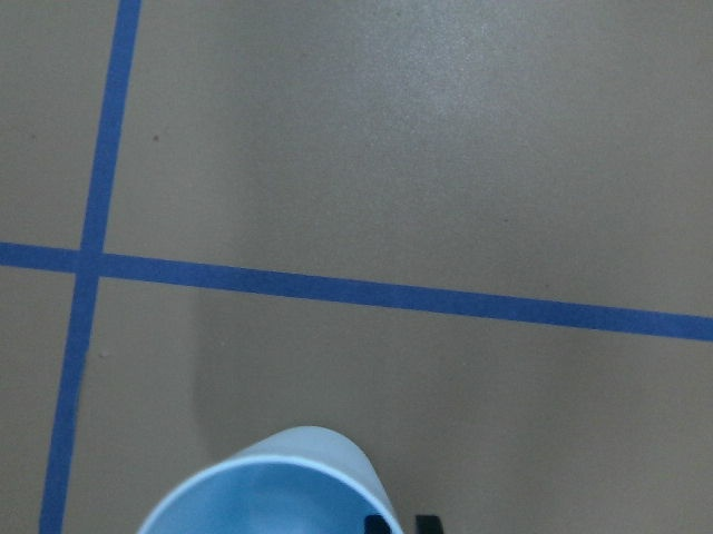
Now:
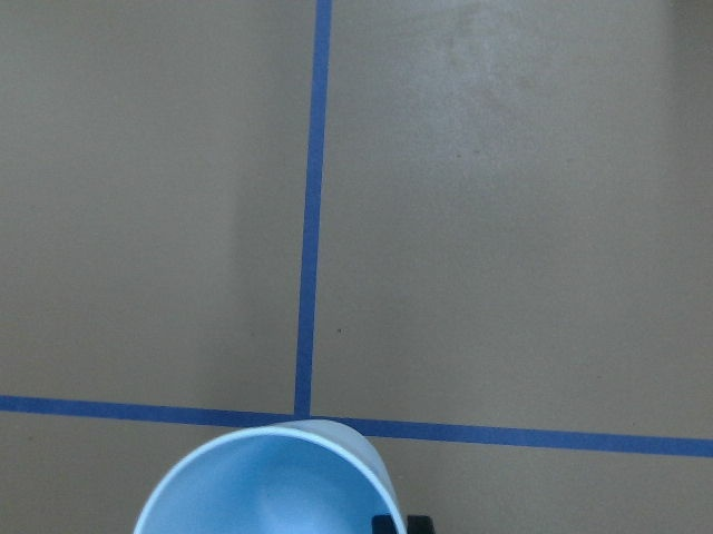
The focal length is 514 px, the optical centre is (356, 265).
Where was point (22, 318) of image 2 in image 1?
out of view
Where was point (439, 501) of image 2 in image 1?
[275, 379]
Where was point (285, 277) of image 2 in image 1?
[86, 61]
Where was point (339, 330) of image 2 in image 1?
[155, 139]
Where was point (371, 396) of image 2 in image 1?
[192, 231]
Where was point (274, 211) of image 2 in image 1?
out of view
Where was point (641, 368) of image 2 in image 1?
[561, 211]
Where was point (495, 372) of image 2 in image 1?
[366, 206]
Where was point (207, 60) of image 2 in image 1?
out of view
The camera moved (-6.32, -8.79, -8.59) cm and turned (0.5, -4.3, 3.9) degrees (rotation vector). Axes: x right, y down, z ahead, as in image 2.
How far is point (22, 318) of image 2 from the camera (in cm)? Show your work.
Same point in image 1: out of view, so can't triangulate
Depth by eye ≈ 33.4 cm
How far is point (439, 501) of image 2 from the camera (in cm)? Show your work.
Same point in image 1: (275, 379)
Lens distortion: small
With the camera's turn undone = (275, 379) rotated by (-0.5, 4.3, -3.9) degrees = (322, 387)
Parallax in x = 322 - 439 = -117 px
Pixels from centre = 322 - 356 = -34 px
Depth = (focal length * move right - pixels from centre * move ahead) / parallax = (514 * (-6.32) - (-34) * (-8.59)) / (-117) = (-3248.48 - 292.06) / (-117) = -3540.54 / (-117) = 30.3 cm
